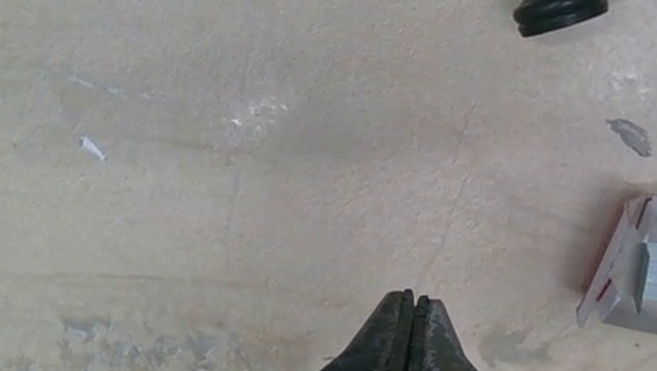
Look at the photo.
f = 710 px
In the real scene, pixel column 490, row 32 and pixel column 595, row 122 are separated by four centimetres, point to point.
When pixel column 391, row 9 and pixel column 50, row 189 are compared by camera distance, the farther is pixel column 50, row 189.
Seen from the camera, pixel column 595, row 122 lies at a depth of seventeen centimetres.
The range from the camera to pixel column 490, row 32 is seventeen centimetres.
The photo places pixel column 478, row 347 at a depth of twenty-one centimetres.
Of pixel column 399, row 320 and pixel column 483, row 202, the shallower in depth is pixel column 399, row 320.
